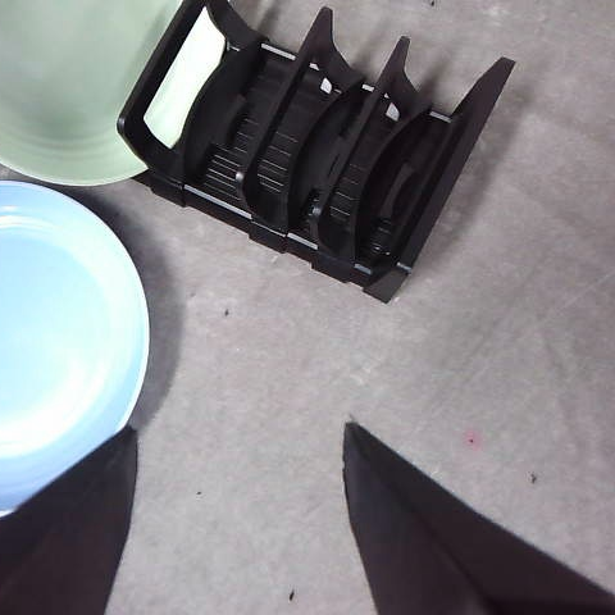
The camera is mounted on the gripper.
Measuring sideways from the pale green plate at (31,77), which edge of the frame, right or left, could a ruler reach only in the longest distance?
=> Right
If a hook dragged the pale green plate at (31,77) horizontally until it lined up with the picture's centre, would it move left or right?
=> Right
